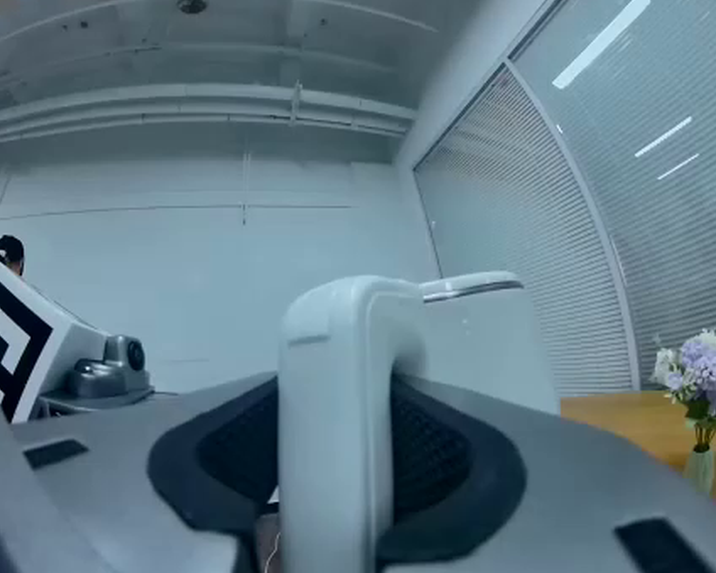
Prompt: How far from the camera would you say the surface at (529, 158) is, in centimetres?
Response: It's roughly 104.8 cm from the lens.

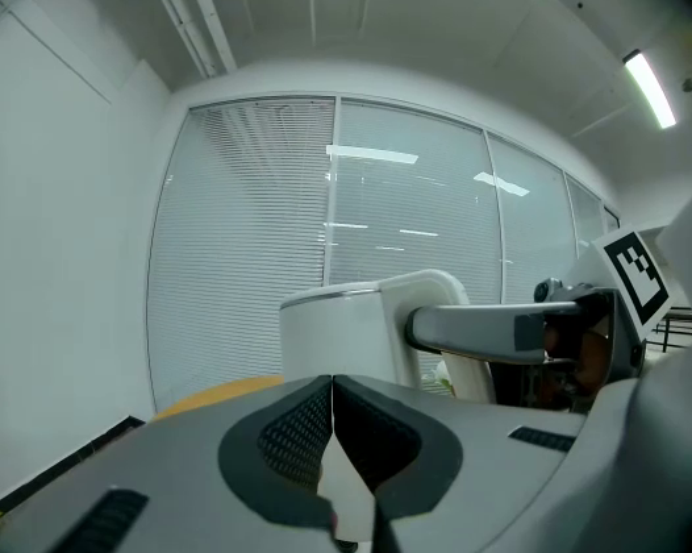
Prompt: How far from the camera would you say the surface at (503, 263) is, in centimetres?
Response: It's roughly 112.5 cm from the lens.

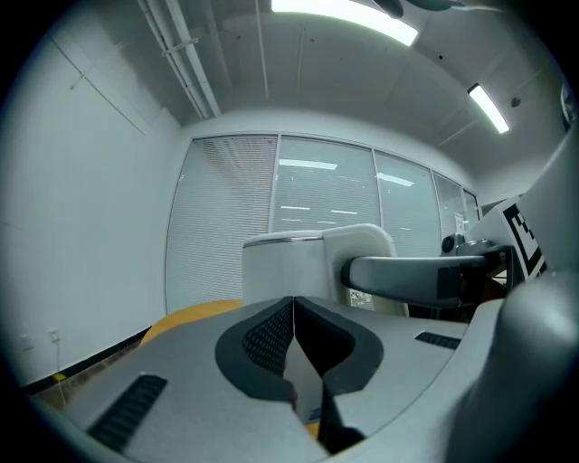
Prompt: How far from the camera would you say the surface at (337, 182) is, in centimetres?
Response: It's roughly 131.5 cm from the lens.

